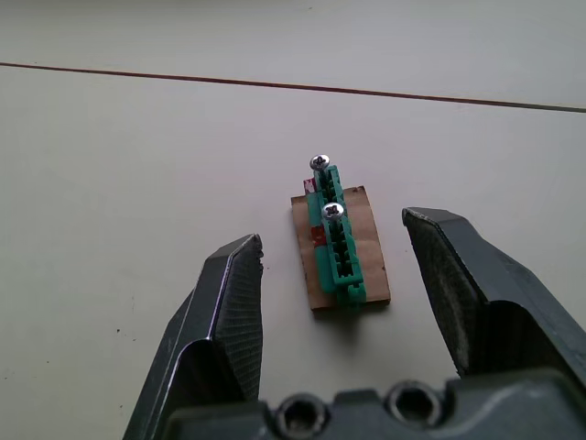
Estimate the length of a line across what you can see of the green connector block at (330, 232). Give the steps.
Real span: about 4.3 cm
Edge pixels: (316, 171), (347, 304)
Apparent span = sqrt((347 - 316)^2 + (304 - 171)^2) = 137 px
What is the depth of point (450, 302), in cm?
7.5
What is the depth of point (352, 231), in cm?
11.5
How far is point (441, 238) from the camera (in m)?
0.076
